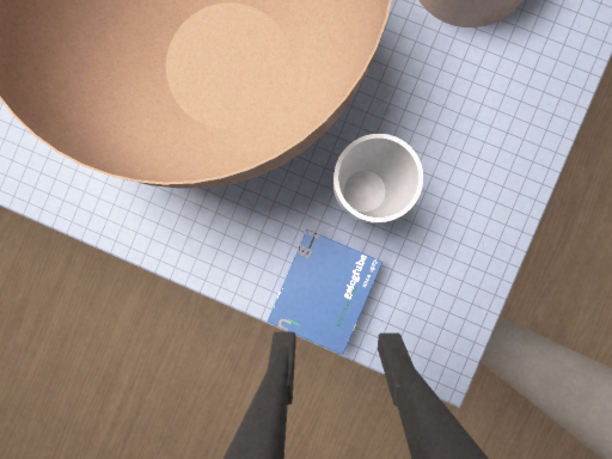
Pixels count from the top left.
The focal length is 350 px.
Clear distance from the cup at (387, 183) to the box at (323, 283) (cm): 2.3 centimeters
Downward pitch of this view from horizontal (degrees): 88 degrees
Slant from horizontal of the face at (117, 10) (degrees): 46 degrees
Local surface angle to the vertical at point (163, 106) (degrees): 52 degrees
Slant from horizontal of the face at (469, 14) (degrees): 90 degrees
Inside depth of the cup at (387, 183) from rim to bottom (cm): 7.1 centimeters
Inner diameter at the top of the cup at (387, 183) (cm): 5.1 centimeters
